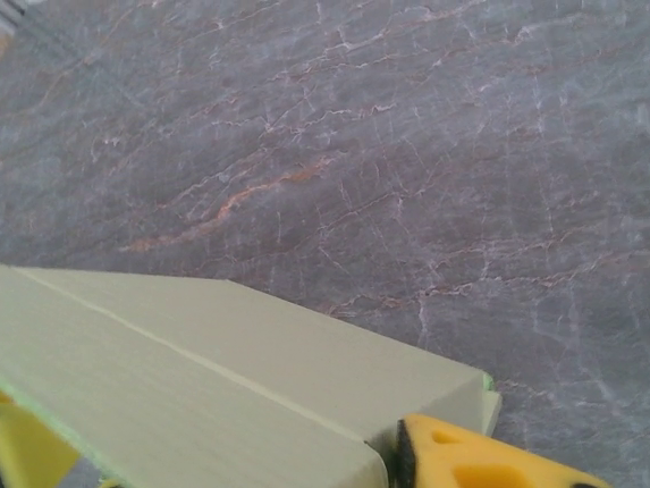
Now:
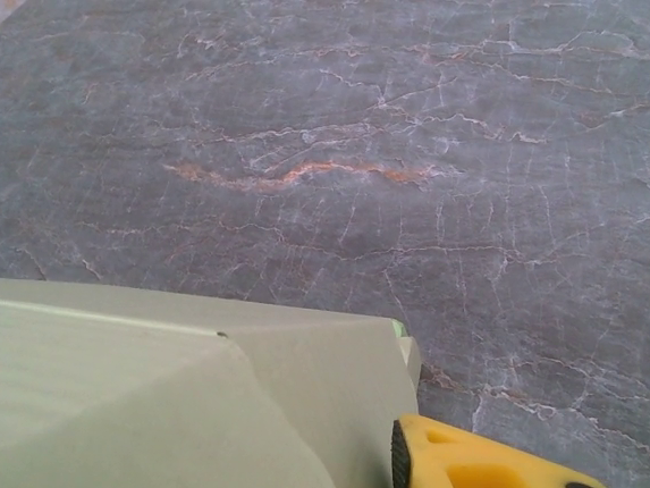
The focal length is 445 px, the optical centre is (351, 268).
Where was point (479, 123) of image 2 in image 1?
[344, 111]
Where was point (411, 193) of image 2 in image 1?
[316, 183]
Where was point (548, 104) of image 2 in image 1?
[388, 77]
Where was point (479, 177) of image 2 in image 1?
[360, 150]
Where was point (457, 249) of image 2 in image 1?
[364, 207]
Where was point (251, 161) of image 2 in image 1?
[187, 215]
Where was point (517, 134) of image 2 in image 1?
[375, 107]
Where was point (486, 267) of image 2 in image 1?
[388, 210]
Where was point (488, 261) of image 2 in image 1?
[389, 206]
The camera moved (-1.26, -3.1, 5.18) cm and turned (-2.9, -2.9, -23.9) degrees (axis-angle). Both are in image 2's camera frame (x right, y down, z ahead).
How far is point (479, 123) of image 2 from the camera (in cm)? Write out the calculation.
Match in image 1: (344, 111)
Lens distortion: small
Without the rotation = (344, 111) rotated by (2.9, 2.9, 23.9) degrees = (436, 101)
Parallax in x = 436 - 479 = -43 px
Pixels from centre = 436 - 351 = 85 px
Depth = (focal length * move right - pixels from centre * move ahead) / parallax = (445 * (-1.26) - 85 * 5.18) / (-43) = (-560.7 - 440.3) / (-43) = -1001 / (-43) = 23.3 cm
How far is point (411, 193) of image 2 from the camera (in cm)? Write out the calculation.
Match in image 1: (316, 183)
Lens distortion: small
Without the rotation = (316, 183) rotated by (2.9, 2.9, 23.9) degrees = (380, 158)
Parallax in y = 158 - 193 = -35 px
Pixels from centre = 158 - 268 = -110 px
Depth = (focal length * move down - pixels from centre * move ahead) / parallax = (445 * (-3.1) - (-110) * 5.18) / (-35) = (-1379.5 - (-569.8)) / (-35) = -809.7 / (-35) = 23.1 cm
